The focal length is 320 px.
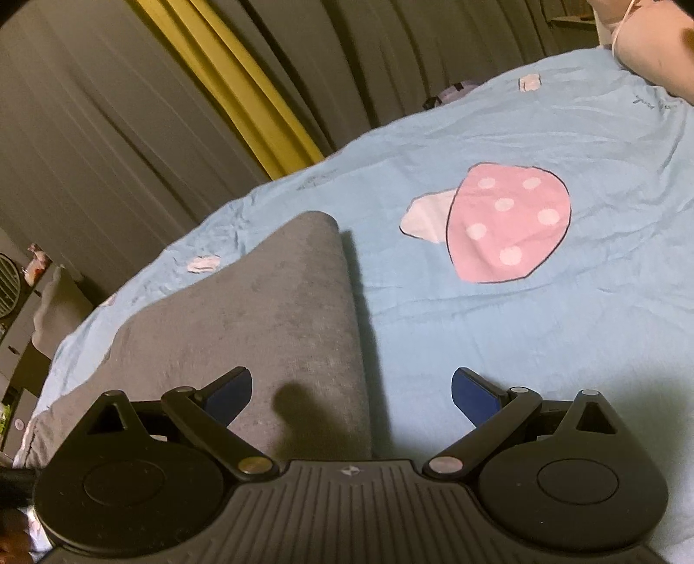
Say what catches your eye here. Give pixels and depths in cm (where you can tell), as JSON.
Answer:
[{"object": "light blue cotton bedsheet", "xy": [498, 329], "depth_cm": 17.1}, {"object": "round dark fan grille", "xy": [8, 284]}]

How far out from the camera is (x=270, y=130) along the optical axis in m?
1.00

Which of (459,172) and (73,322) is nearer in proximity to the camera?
(459,172)

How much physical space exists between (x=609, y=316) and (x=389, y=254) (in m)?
0.17

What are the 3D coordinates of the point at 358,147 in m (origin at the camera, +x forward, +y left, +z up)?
(0.464, -0.010, 0.230)

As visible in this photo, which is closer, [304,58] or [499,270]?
[499,270]

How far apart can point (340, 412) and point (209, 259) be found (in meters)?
0.37

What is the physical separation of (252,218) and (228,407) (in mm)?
404

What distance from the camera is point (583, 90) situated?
251 millimetres

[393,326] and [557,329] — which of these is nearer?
[557,329]

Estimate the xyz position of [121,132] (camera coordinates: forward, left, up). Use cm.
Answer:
(92.0, 90.9, 65.1)

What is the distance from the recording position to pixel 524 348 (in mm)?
154

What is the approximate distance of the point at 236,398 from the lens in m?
0.11

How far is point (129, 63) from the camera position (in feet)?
2.39

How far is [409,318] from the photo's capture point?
0.21m

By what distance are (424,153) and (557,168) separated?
0.16 meters

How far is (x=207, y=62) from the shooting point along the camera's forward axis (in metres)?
0.81

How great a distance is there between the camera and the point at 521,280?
0.18m
